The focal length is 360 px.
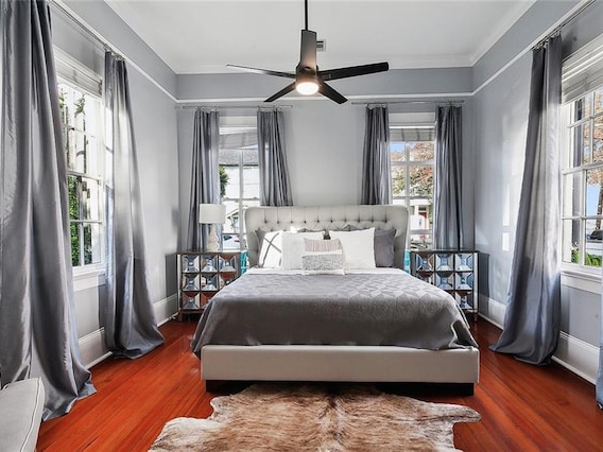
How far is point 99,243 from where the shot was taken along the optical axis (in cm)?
322

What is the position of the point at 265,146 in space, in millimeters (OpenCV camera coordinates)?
(-444, -992, 4560)

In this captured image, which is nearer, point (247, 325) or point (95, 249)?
point (247, 325)

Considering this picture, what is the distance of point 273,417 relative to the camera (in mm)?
2085

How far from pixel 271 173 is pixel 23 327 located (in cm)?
300

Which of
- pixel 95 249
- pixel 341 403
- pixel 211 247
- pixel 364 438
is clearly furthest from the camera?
pixel 211 247

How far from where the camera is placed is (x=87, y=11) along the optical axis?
9.59 feet

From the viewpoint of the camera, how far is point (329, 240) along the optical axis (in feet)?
12.1

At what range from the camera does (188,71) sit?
183 inches

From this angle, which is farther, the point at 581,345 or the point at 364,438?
the point at 581,345

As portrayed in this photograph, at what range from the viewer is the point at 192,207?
4498 mm

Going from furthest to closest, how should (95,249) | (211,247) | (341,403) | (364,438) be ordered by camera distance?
(211,247) → (95,249) → (341,403) → (364,438)

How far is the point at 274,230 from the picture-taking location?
14.5 feet

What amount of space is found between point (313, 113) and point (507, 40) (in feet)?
7.24

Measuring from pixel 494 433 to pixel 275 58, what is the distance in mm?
4228

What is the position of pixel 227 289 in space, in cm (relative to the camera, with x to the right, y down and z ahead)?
(-55, 47, 271)

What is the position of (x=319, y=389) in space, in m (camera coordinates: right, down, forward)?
(0.12, 1.10, 2.43)

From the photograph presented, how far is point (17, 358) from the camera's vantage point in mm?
2007

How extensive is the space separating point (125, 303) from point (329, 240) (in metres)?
1.94

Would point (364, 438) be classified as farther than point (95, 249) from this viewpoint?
No

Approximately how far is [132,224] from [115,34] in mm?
1731

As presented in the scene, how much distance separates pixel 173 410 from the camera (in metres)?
2.24

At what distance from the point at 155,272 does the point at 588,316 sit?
3.98 meters
